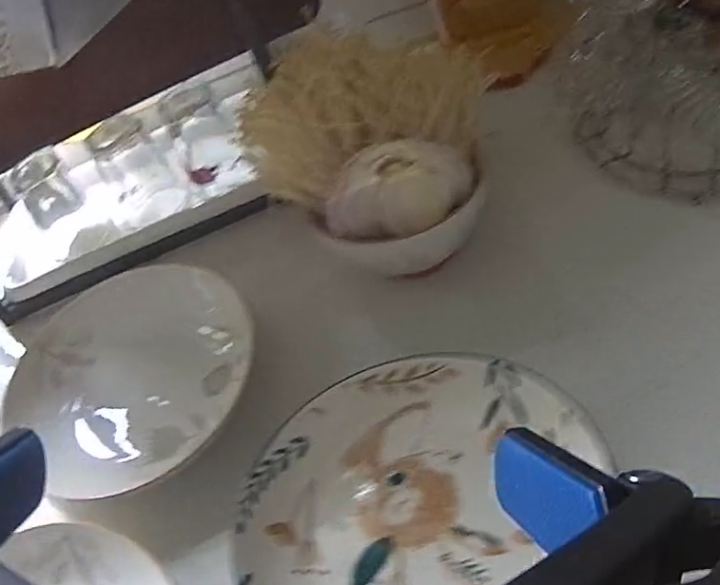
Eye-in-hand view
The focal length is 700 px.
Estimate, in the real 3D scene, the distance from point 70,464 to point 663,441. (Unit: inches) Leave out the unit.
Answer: 14.0
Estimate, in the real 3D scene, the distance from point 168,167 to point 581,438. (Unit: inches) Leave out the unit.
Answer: 16.0
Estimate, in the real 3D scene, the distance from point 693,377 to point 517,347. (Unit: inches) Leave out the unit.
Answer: 4.2
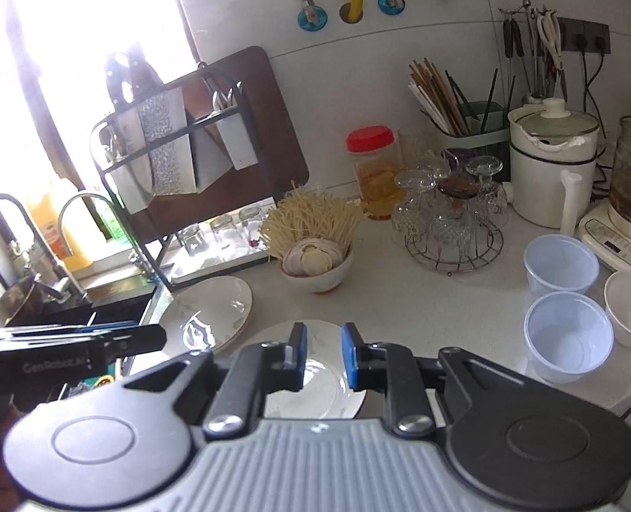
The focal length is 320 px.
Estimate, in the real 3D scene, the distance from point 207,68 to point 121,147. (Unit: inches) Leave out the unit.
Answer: 8.0
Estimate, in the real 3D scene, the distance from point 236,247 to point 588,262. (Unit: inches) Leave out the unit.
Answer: 25.4
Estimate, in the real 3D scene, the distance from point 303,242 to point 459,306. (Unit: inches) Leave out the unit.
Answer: 9.5
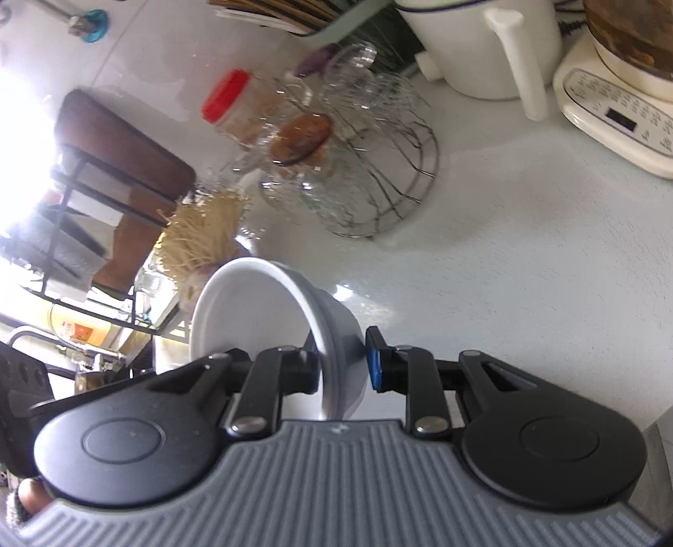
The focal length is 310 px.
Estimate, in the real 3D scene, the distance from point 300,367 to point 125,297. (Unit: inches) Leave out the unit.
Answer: 27.1
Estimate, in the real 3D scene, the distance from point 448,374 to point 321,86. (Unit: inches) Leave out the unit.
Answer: 11.1
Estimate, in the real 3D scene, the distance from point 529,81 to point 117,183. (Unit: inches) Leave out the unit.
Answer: 21.4
